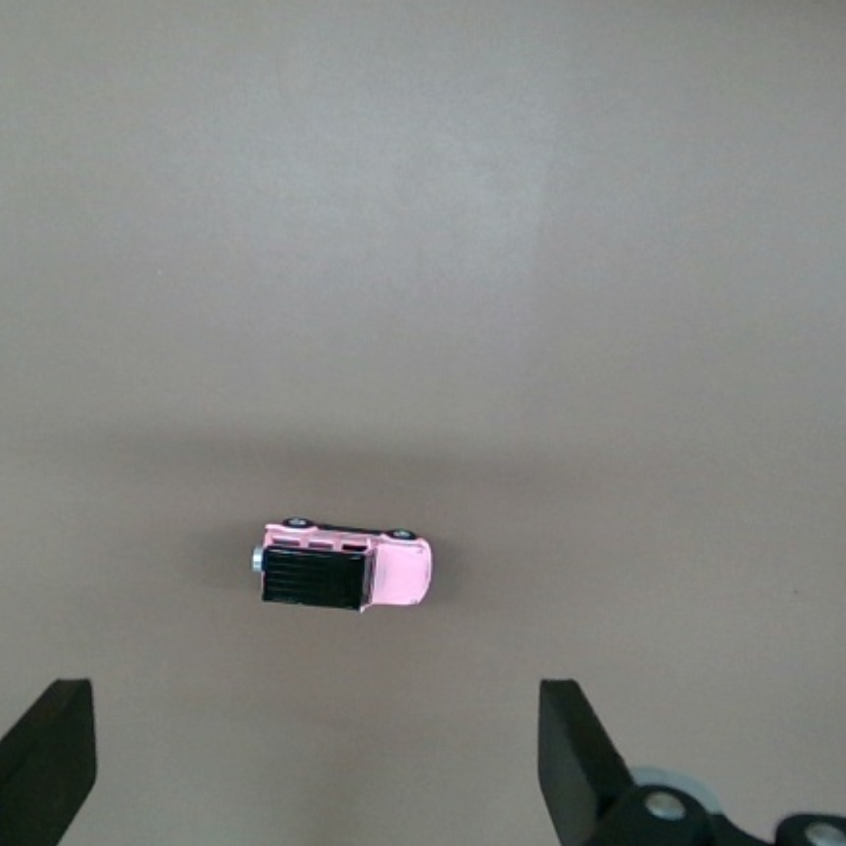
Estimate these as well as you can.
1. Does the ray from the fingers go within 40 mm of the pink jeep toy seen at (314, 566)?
No
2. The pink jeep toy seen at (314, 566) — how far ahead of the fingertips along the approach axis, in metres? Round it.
Approximately 0.37 m
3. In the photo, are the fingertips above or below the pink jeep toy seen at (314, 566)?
Below
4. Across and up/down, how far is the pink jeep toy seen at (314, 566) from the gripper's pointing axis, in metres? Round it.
Left: 0.03 m, then down: 0.08 m
